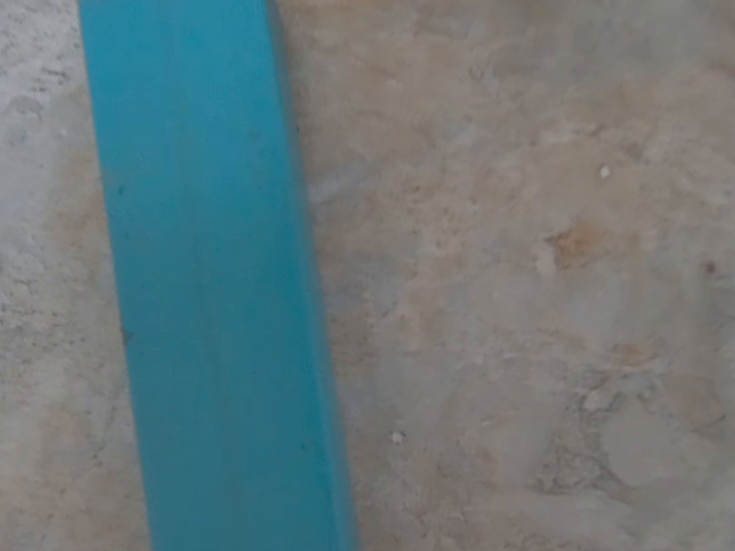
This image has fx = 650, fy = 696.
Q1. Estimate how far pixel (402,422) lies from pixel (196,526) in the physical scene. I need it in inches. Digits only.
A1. 1.4

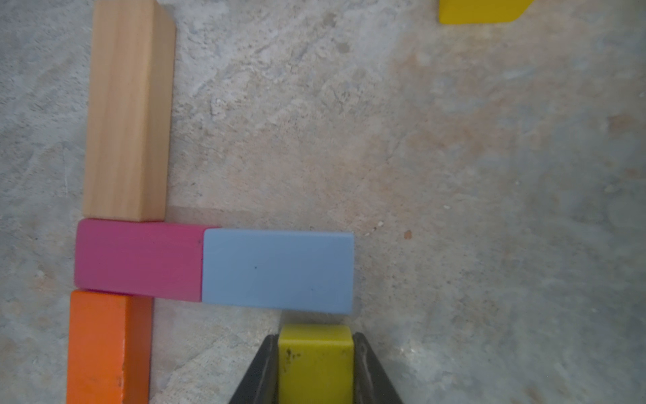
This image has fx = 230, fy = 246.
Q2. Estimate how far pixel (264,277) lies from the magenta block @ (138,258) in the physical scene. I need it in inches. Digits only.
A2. 2.2

